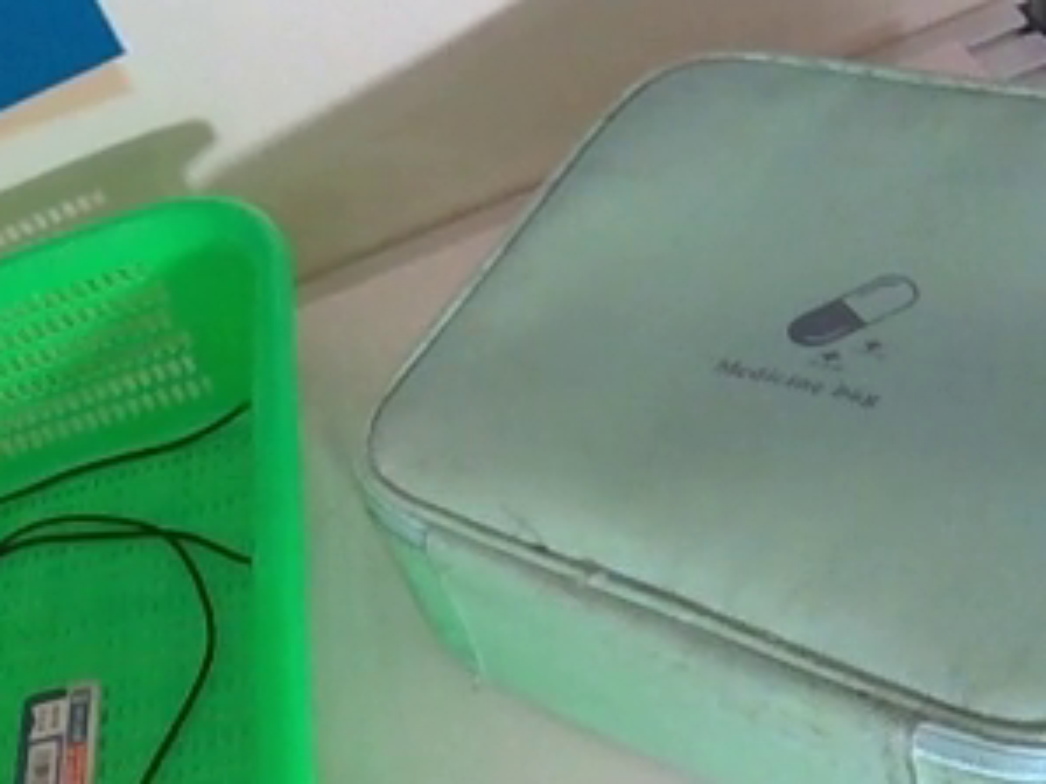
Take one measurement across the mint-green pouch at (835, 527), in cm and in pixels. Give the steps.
Real size ≈ 23.6 cm
Opposite edges: (721, 783), (1031, 93)
Size in the image = √((1031 − 721)² + (783 − 93)²) = 756 px
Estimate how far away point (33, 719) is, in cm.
55.1
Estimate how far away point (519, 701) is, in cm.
47.8
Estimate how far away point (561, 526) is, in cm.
40.2
